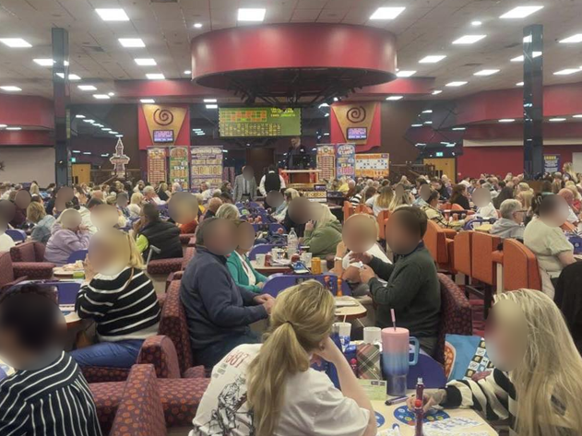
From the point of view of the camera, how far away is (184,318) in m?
3.55

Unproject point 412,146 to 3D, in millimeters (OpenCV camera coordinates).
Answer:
(4100, -2424, 22769)

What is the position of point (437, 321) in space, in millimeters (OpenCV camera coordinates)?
(795, 560, 3665)

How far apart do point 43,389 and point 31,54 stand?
44.5ft

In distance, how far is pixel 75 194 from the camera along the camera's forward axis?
1211 cm

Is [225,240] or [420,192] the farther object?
[420,192]

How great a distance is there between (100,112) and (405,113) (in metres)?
10.7

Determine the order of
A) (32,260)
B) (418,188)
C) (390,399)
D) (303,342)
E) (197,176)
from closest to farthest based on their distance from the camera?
(303,342), (390,399), (32,260), (418,188), (197,176)

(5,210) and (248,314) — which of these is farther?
(5,210)

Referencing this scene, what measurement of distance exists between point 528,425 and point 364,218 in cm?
267

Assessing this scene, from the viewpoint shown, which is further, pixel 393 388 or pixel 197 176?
pixel 197 176

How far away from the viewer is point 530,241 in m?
5.67

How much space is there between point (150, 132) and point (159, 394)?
61.8 feet

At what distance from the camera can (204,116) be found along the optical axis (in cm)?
2954

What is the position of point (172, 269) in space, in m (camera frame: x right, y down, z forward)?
(-1.19, 0.52, 6.84)

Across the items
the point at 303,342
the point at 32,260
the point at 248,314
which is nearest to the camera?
the point at 303,342

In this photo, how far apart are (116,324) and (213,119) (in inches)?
1066

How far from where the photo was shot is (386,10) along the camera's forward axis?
35.4 ft

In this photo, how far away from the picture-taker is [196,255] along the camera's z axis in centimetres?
363

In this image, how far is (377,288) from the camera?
3.63 meters

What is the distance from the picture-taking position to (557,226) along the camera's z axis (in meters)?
5.58

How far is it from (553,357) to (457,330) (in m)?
1.82

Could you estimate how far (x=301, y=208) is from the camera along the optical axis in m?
7.27
